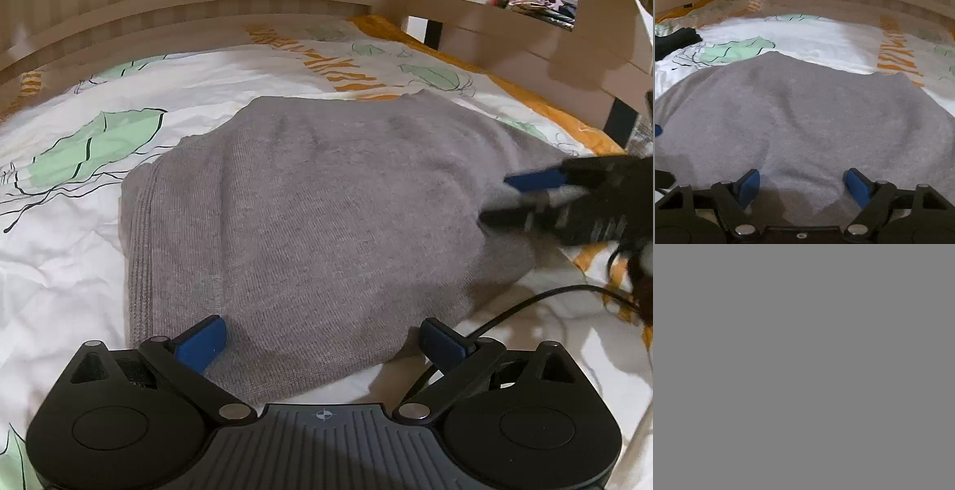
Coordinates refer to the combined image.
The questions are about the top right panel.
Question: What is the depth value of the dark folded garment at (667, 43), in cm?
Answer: Depth: 47.8 cm.

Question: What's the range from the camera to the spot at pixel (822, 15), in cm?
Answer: Depth: 80.2 cm.

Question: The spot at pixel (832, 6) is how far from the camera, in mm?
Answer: Looks like 954 mm.

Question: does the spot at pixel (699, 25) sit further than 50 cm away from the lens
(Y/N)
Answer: Y.

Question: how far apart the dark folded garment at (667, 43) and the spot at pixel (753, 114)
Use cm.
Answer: 55.9 cm or so.

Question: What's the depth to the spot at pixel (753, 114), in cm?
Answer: Its depth is about 19.6 cm.

